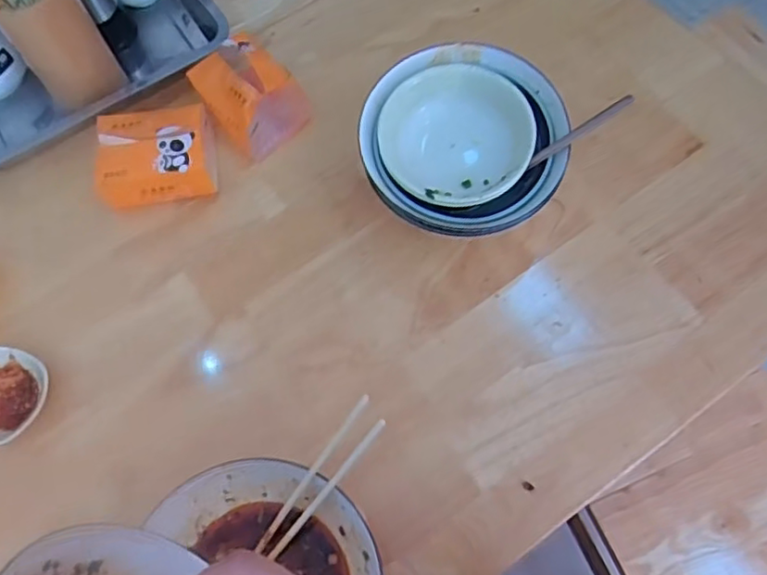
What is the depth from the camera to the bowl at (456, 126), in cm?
62.3
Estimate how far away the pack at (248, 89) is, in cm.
72.6
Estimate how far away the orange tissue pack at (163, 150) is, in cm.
69.9
